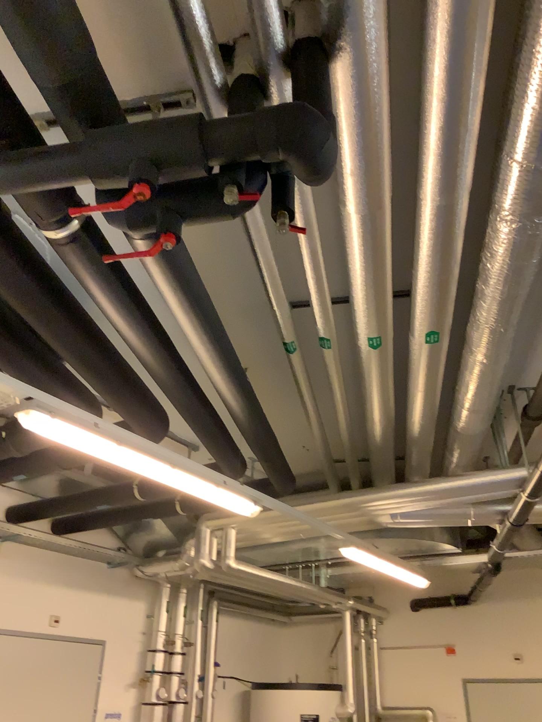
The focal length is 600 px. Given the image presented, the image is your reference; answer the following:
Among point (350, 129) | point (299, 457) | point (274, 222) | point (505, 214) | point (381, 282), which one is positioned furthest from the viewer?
point (299, 457)

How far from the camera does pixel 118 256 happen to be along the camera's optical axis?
74.1 inches

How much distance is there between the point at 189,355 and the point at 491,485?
2.52m

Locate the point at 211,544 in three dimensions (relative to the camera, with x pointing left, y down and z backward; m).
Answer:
(0.47, 1.54, -4.87)

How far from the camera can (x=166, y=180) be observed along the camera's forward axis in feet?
4.61

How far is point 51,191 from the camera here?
1611 mm

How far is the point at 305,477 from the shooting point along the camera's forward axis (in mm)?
4316

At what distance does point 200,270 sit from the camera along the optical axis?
2709 millimetres

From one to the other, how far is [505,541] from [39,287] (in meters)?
3.96

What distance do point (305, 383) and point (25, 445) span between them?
1.61 m

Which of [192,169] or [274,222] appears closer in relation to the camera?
[192,169]

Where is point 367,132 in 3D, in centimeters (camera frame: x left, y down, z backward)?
(-29, -67, -183)

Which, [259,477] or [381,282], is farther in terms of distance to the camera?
[259,477]

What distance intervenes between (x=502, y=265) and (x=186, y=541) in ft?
11.9

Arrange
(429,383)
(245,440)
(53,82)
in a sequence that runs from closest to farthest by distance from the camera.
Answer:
(53,82)
(245,440)
(429,383)

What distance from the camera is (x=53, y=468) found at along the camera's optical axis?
3.67m

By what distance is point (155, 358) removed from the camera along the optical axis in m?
2.45

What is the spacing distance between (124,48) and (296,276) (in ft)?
3.47

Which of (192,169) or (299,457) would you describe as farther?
(299,457)

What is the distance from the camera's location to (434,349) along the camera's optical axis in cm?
304

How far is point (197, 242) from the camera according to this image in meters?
2.60

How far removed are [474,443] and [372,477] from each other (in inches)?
38.8

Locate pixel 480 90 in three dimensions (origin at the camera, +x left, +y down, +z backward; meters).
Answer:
(-0.59, -0.74, -1.69)
